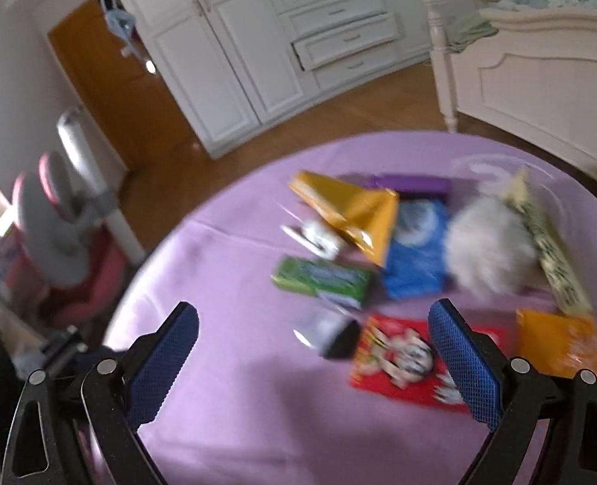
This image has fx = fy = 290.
Which is further into the scene, the spot at pixel x=88, y=211 or the spot at pixel x=105, y=114? Answer in a sentence.
Of the spot at pixel x=88, y=211 and the spot at pixel x=105, y=114, the more remote from the camera is the spot at pixel x=105, y=114.
In this picture, how far from the camera is the spot at pixel x=305, y=129? Answer in a sentence.
Along the camera's viewing axis, the spot at pixel x=305, y=129 is 1.78 meters out.
Let me check the distance from the spot at pixel x=105, y=114 to the spot at pixel x=418, y=133. Reply in plain English.
Straight-line distance, the spot at pixel x=105, y=114 to the spot at pixel x=418, y=133: 3.34 meters.
How far into the scene is the spot at pixel x=418, y=133, counting from the camera? Answer in a sentence.
The camera is separated from the spot at pixel x=418, y=133 by 0.33 meters.
Given the spot at pixel x=208, y=91 and the spot at pixel x=88, y=132, return the one closer to the camera. Answer in a sentence.
For the spot at pixel x=208, y=91 versus the spot at pixel x=88, y=132, closer to the camera is the spot at pixel x=208, y=91.
In three-dimensional space, how far apart are the spot at pixel x=260, y=73 and the spot at pixel x=208, y=91? Answer in a sentence.
The direct distance between the spot at pixel x=260, y=73 and the spot at pixel x=208, y=91 works out to 0.38 meters.
Could you work out the distance between the spot at pixel x=88, y=132 and the spot at pixel x=305, y=129? Answer in a sentence.
Measured point to point, the spot at pixel x=88, y=132 and the spot at pixel x=305, y=129 are 2.38 meters apart.
Checking: how far is the spot at pixel x=260, y=73 from my camera right now? Answer in a sentence.
The spot at pixel x=260, y=73 has a depth from the camera of 1.75 meters.
